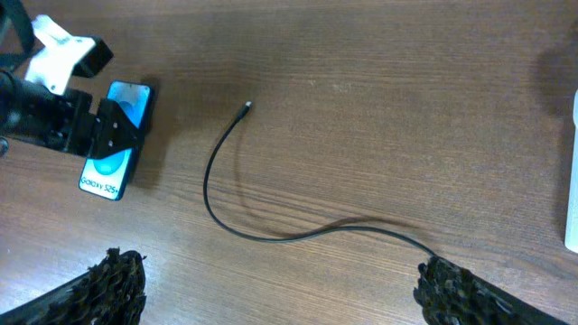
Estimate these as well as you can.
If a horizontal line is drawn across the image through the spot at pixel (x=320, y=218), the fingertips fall below it.
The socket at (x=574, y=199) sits 12 in from the gripper's fingertips.
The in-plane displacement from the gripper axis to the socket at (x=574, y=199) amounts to 10 in right and 3 in down.
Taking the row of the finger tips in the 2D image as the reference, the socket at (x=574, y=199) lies above it.
